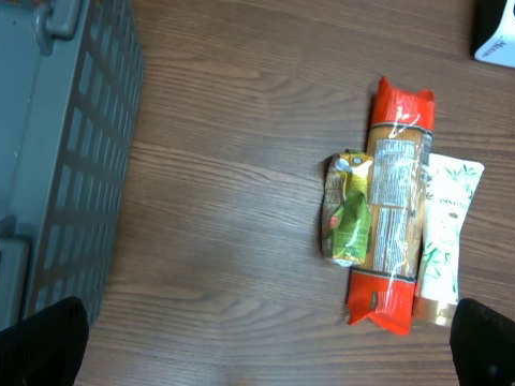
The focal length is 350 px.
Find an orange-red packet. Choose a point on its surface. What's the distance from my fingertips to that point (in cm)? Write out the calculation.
Where the fingertips would meet: at (261, 317), depth: about 9.5 cm
Orange-red packet: at (399, 138), depth: about 41.9 cm
Forward = object depth - fingertip depth = 41.9 - 9.5 = 32.4 cm
Right of the fingertips: about 16.4 cm
Down from the fingertips: about -10.0 cm
Straight-line distance = sqrt(forward^2 + right^2 + down^2) = sqrt(32.4^2 + 16.4^2 + (-10.0)^2) = 37.7 cm
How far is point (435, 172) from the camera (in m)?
0.445
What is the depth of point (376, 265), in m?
0.405
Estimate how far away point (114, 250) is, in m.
0.411
